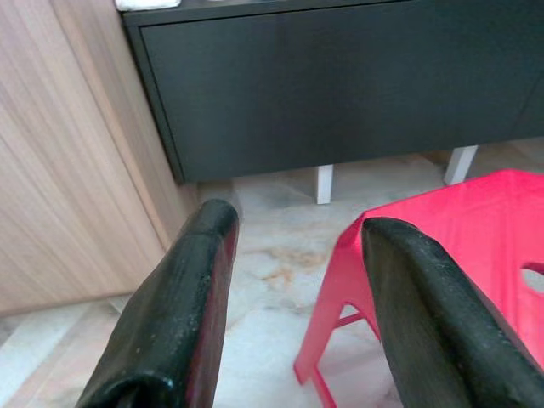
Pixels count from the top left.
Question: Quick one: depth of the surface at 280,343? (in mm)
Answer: Close to 727mm.

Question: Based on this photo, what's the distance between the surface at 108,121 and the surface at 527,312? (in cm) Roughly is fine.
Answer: It comes to 51cm.

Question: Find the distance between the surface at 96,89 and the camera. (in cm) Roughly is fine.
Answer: Roughly 44cm from the viewpoint.

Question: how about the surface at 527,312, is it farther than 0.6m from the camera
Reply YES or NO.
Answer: NO

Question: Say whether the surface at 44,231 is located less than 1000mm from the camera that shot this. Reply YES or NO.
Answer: YES

